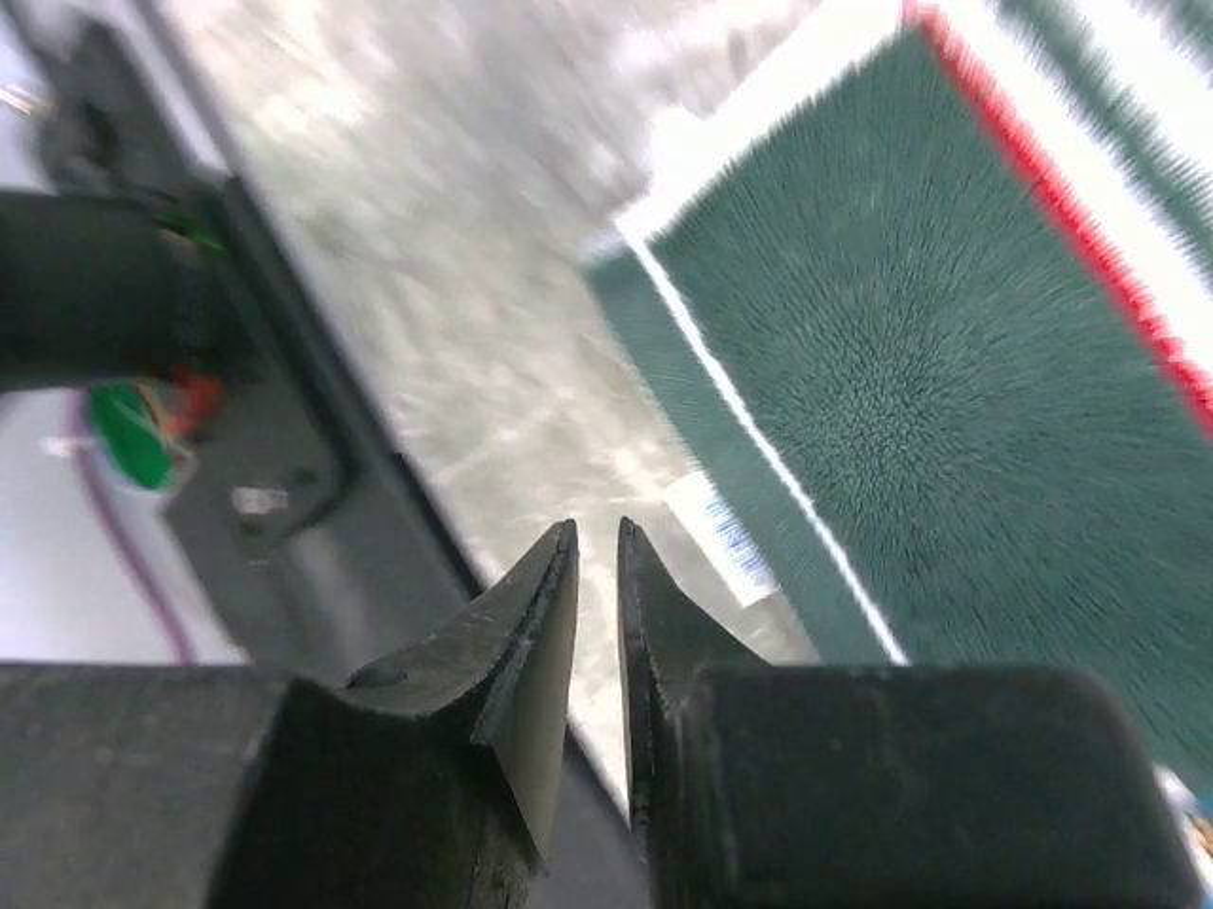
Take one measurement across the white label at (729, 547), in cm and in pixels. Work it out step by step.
True size ≈ 3.6 cm
Opposite edges: (679, 479), (765, 597)
Size in the image = √((765 − 679)² + (597 − 479)²) = 146 px
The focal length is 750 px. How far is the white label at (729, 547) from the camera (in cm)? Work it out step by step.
Depth = focal length × true size ÷ size in the image = 750 × 3.6 ÷ 146 = 18.5 cm
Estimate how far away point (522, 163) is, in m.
0.196
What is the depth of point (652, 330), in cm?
18.2
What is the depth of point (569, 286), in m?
0.197
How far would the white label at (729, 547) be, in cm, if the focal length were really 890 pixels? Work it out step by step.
Depth = focal length × true size ÷ size in the image = 890 × 3.6 ÷ 146 = 21.9 cm
